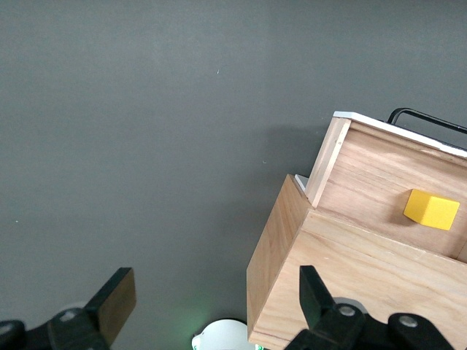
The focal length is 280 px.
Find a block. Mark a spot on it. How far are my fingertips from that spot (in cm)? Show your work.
Where the fingertips would meet: at (217, 284), depth ≈ 16.4 cm
Block: at (433, 210), depth ≈ 44.6 cm
Forward = object depth - fingertip depth = 44.6 - 16.4 = 28.2 cm
Right of the fingertips ≈ 32.4 cm
Down from the fingertips ≈ -1.1 cm
Distance = √(forward² + right² + down²) = √(28.2² + 32.4² + (-1.1)²) = 43.0 cm
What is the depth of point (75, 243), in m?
0.677
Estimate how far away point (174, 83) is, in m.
0.565
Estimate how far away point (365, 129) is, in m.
0.419
